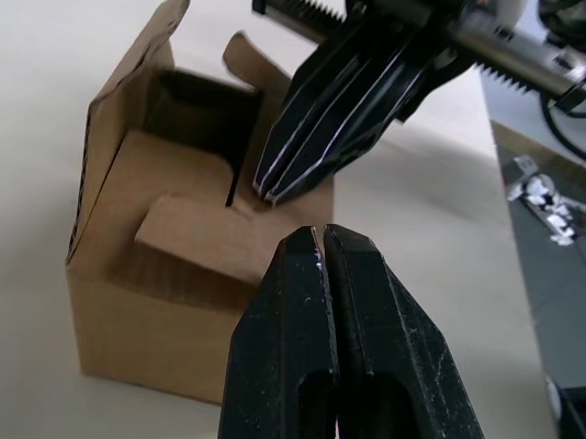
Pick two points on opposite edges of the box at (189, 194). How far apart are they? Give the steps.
Real size: about 11.7 cm
Endpoints: (82, 371), (270, 63)
Size in pixels = sqrt((270 - 82)^2 + (371 - 63)^2) = 361 px
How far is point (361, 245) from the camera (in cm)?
8.0
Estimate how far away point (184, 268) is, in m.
0.102
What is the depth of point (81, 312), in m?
0.107
